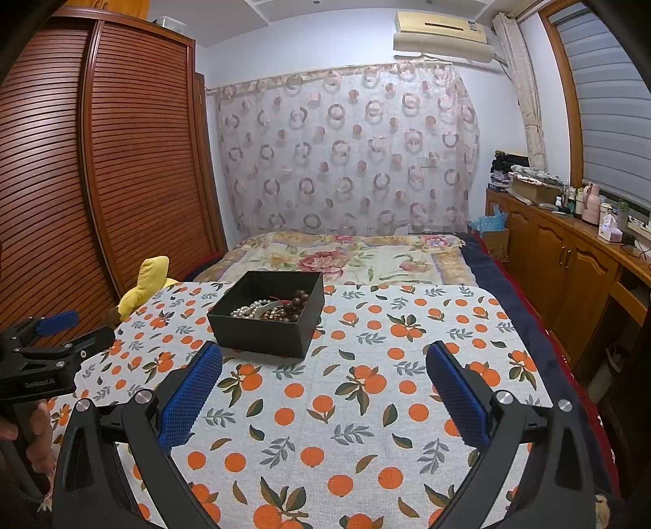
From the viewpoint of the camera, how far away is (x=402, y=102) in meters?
1.65

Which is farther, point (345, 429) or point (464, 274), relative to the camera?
point (464, 274)

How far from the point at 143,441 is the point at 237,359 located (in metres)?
0.28

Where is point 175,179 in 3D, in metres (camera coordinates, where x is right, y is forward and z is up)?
(-0.749, 1.038, 0.481)

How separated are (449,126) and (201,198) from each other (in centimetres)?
196.8

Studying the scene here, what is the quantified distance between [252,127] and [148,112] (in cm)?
132.4

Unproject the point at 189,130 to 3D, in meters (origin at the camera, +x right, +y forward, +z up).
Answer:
(-0.745, 1.075, 0.800)

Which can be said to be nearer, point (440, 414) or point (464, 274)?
point (440, 414)

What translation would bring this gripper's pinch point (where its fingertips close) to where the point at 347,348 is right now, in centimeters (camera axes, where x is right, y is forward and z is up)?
(2.8, 18.0, -5.7)

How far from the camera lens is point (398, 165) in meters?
1.91

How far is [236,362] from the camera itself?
0.30 meters

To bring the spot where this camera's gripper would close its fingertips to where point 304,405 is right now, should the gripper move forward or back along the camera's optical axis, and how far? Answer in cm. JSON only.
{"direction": "forward", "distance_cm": 10.7}

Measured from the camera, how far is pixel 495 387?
0.695 feet

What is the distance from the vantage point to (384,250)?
1.32m

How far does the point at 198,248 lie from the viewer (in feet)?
4.16

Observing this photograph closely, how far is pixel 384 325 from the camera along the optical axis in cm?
34.1

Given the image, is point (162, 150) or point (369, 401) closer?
point (369, 401)

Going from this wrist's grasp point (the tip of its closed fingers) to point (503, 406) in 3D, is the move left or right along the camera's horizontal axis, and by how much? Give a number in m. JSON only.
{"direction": "right", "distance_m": 0.054}

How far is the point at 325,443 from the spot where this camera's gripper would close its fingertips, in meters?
0.14

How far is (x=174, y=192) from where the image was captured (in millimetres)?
1041

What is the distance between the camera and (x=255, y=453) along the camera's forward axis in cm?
18.4

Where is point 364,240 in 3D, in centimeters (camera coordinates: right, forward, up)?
(23.7, 144.0, 20.0)

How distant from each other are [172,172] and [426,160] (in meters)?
1.87

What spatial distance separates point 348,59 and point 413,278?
1.94m

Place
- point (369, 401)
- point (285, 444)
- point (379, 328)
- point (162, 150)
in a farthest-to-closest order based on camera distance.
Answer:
point (162, 150), point (379, 328), point (369, 401), point (285, 444)

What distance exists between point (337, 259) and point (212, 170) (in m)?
1.62

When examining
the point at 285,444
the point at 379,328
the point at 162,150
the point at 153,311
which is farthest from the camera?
the point at 162,150
